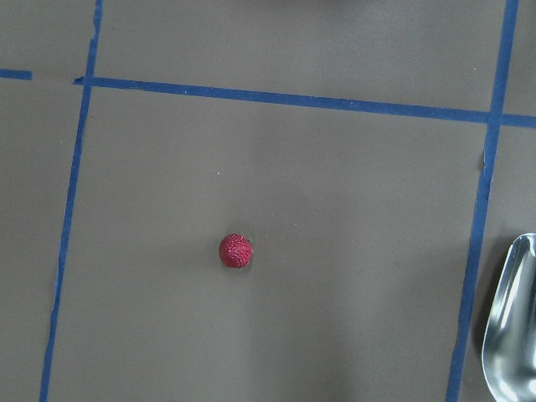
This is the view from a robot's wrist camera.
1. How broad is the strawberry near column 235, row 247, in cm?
3.0 centimeters
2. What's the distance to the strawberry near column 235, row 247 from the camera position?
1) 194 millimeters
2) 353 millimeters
2
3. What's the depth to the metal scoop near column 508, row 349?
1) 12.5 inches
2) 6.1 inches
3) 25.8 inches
1
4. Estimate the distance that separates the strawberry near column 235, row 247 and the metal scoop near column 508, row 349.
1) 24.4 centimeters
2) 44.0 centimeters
1
